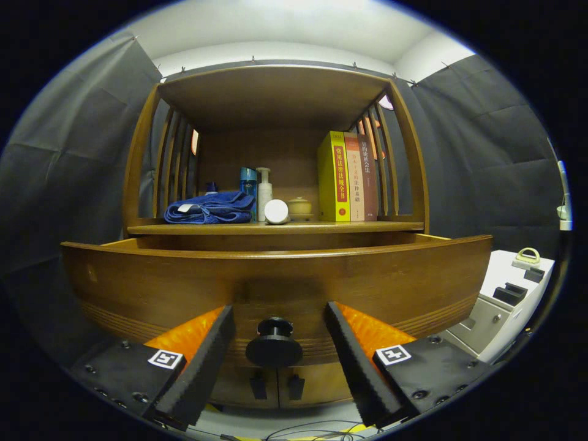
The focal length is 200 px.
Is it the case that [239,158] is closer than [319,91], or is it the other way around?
[319,91]

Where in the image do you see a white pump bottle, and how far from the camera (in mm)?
(264, 191), 605 mm

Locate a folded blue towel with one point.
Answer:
(211,207)

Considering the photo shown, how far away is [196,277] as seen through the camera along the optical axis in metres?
0.138

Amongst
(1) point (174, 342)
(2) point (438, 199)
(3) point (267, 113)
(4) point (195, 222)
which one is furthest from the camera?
(2) point (438, 199)

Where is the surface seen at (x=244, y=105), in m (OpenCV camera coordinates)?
(-0.130, -0.373, 0.465)

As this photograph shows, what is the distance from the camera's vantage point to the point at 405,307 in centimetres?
16.1

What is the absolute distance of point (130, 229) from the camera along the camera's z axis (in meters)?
0.274

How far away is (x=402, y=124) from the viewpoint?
0.354 m

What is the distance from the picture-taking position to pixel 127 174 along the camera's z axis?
0.265 meters

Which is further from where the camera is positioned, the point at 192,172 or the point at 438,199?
the point at 438,199

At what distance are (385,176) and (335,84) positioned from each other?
296mm

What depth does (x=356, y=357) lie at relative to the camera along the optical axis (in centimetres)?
7.1

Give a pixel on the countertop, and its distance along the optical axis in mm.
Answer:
(373,227), 306 mm

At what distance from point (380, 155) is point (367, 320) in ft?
1.626

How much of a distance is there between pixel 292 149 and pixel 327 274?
600 mm

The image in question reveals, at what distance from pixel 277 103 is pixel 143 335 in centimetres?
62.8

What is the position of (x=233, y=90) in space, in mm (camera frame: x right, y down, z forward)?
(-142, -374, 379)

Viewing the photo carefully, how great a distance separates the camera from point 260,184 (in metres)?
0.606

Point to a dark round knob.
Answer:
(274,343)

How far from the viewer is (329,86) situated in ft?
1.241

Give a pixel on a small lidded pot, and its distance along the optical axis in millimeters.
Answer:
(300, 207), 579 millimeters

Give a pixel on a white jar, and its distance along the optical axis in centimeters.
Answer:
[276,211], 31.0 centimeters
